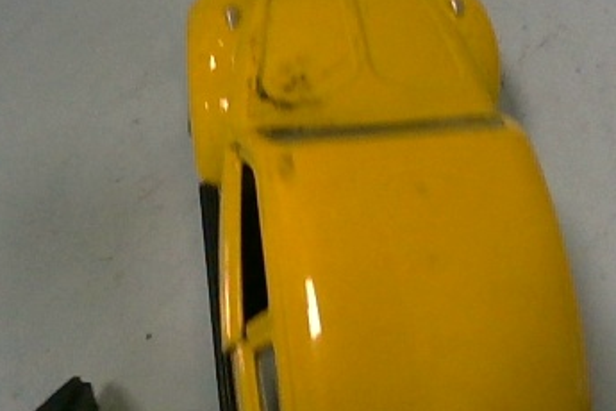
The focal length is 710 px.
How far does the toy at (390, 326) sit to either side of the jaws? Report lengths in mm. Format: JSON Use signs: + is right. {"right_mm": 4}
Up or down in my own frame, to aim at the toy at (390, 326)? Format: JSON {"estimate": "up"}
